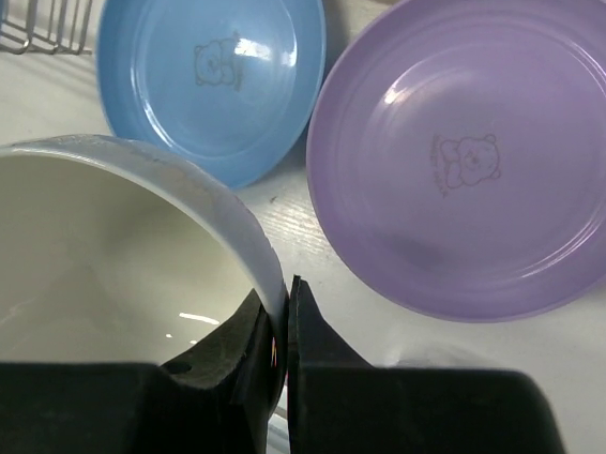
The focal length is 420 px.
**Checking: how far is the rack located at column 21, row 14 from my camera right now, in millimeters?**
The camera is 406 millimetres from the rack located at column 21, row 14.

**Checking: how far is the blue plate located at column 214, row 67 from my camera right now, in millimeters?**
The camera is 327 millimetres from the blue plate located at column 214, row 67.

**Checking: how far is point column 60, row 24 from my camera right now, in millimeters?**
The camera is 389 millimetres from point column 60, row 24.

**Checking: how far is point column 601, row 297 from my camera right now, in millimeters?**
The camera is 251 millimetres from point column 601, row 297.

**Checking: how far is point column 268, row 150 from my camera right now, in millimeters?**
The camera is 309 millimetres from point column 268, row 150.

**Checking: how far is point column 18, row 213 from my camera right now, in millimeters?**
The camera is 134 millimetres from point column 18, row 213.

